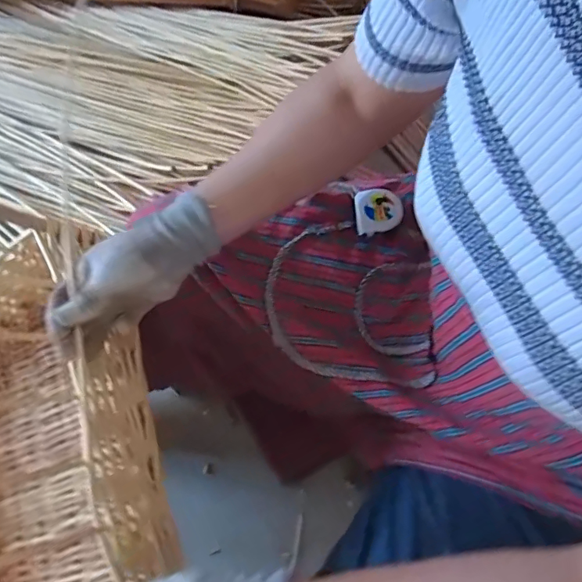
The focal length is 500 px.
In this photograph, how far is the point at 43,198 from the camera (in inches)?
37.46

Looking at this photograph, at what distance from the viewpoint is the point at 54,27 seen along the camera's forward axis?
111.5 centimetres

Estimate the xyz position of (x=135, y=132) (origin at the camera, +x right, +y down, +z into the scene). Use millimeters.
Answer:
(-300, -306, 972)

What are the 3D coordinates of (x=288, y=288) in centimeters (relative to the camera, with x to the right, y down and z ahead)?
(-0.3, -0.3, 54.7)

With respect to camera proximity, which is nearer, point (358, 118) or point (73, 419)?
point (358, 118)

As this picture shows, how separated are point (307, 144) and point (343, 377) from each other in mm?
233

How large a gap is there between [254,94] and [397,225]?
53.9cm

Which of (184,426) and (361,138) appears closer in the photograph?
(361,138)

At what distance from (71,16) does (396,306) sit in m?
0.994

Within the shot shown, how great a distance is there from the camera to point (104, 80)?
3.322 feet

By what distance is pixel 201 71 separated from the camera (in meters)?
0.994

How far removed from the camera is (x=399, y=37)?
0.346 meters

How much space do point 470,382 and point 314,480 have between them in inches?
17.29

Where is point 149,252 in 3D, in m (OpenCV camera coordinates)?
(-0.127, -0.035, 0.452)

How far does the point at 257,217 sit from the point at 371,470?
0.517 metres

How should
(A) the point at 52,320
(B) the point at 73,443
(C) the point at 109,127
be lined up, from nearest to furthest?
(A) the point at 52,320, (B) the point at 73,443, (C) the point at 109,127

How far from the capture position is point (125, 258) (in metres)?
0.448

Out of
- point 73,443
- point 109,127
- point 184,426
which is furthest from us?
point 109,127

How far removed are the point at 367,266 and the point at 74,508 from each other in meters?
0.411

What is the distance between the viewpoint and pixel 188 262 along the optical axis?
476 millimetres

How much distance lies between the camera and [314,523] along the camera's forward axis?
78.1 centimetres

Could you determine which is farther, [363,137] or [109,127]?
[109,127]

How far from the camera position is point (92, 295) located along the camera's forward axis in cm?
44.4
